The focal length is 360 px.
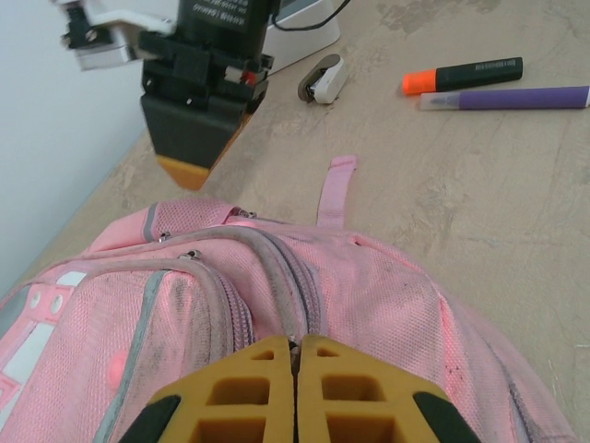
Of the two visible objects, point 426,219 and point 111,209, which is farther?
point 111,209

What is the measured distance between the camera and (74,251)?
46.0cm

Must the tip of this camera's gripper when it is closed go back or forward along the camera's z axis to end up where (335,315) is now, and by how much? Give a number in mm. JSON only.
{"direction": "forward", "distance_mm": 31}

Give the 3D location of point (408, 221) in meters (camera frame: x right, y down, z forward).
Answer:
(0.094, 0.001, 0.286)

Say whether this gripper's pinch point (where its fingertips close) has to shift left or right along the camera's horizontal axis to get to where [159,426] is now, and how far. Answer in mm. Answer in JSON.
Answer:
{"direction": "left", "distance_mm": 21}

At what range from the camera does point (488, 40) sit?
37.6 centimetres

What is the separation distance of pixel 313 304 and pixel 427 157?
9.51 inches

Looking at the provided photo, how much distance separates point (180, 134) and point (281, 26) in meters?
0.328

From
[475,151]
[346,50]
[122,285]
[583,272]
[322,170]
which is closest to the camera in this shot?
[122,285]

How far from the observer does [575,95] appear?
279 millimetres

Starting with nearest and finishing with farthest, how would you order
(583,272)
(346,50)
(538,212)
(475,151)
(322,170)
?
(583,272), (538,212), (475,151), (322,170), (346,50)

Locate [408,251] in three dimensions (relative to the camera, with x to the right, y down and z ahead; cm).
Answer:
(8.8, 2.4, 27.0)

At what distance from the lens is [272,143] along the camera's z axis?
0.423 m

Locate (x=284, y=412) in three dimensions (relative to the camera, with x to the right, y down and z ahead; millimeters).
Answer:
(-1, 32, 59)

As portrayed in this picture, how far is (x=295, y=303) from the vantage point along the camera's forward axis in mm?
116

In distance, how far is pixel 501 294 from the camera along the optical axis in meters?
0.225

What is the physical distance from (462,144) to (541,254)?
118 mm

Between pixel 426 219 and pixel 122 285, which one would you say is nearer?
pixel 122 285

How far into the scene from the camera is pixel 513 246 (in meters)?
0.240

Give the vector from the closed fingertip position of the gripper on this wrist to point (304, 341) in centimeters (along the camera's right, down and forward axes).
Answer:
(0.2, -0.5, -0.9)

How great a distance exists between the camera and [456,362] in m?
0.114

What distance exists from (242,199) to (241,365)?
31.5cm

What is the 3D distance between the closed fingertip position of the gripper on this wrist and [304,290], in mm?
29

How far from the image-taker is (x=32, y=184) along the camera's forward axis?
20.99 inches

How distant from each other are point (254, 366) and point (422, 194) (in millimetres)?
255

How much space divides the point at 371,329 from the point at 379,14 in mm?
512
